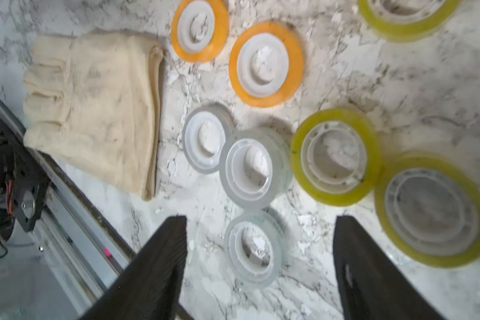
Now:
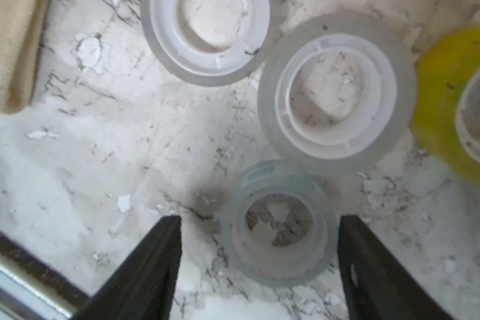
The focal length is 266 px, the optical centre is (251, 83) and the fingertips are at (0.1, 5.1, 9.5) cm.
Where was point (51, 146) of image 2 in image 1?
[161, 216]
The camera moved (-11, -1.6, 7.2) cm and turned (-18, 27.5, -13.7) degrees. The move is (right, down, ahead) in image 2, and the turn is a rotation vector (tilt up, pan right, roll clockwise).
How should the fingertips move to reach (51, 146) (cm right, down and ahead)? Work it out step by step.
Match in image 1: (161, 216)
Lens distortion: small
Without the rotation = (161, 216) rotated by (18, -27.5, 13.7) degrees = (-34, 103)
Parallax in x = -34 − 51 = -85 px
Pixels from centre = -34 − 251 = -285 px
Depth = (focal length × move right − pixels from centre × move ahead) ÷ parallax = (266 × (-11) − (-285) × 7.2) ÷ (-85) = (-2926 − (-2052)) ÷ (-85) = -874 ÷ (-85) = 10.3 cm
Right of the camera ≈ -7.8 cm
Down from the camera ≈ 2.3 cm
Offset = (right, down, depth) − fingertips = (-7.8, 2.3, 10.3) − (0.1, 5.1, 9.5) = (-7.9, -2.8, 0.8) cm
Is that point where the fingertips would close? no
